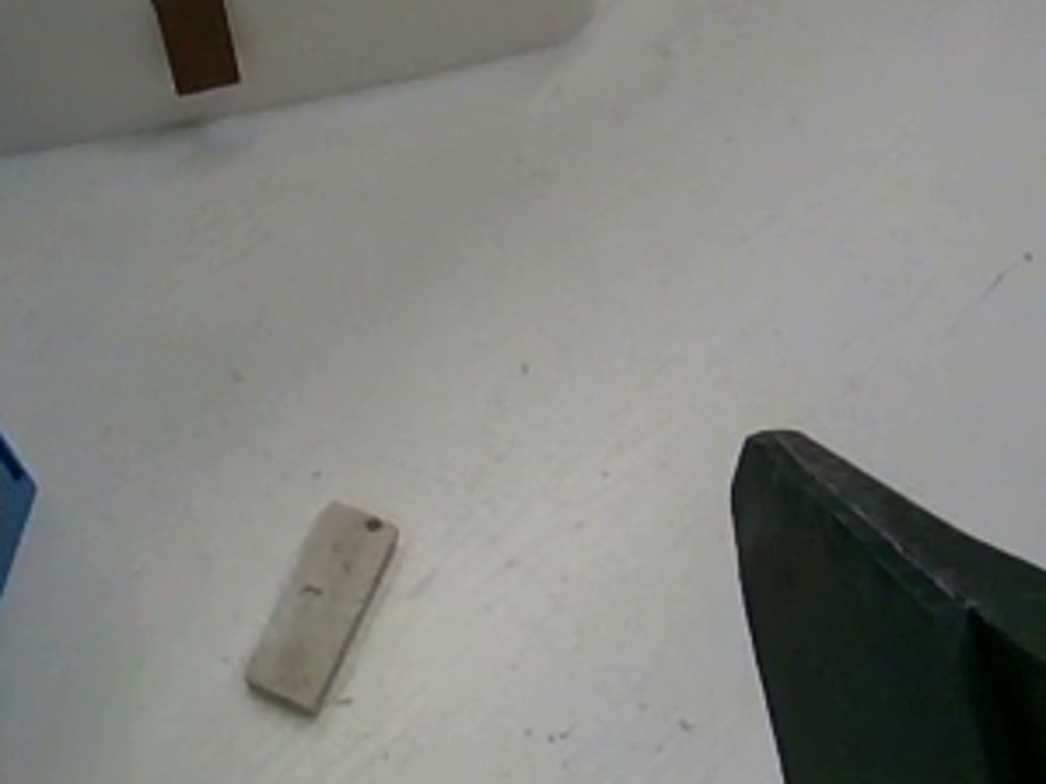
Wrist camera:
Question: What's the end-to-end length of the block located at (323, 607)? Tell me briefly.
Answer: Best guess, 2.2 inches.

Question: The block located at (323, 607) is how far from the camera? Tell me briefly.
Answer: Around 14.4 inches.

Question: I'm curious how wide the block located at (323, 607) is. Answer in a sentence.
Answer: It measures about 1.0 inches.

